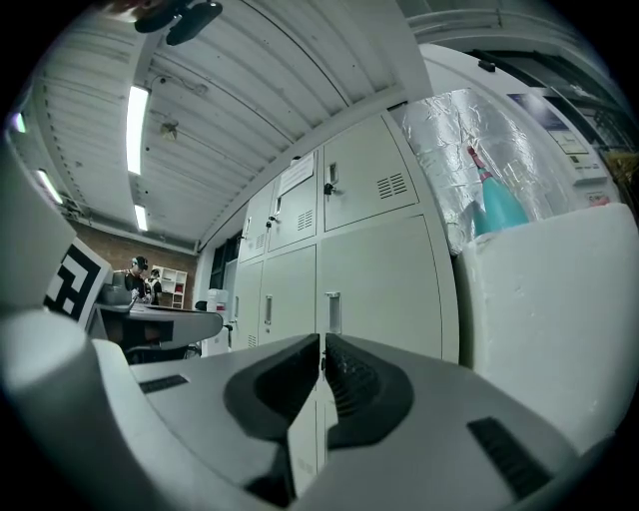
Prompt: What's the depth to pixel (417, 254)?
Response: 0.27 meters.

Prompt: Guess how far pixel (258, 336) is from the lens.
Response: 0.52 meters.

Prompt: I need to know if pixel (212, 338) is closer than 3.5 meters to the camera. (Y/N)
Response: Y.

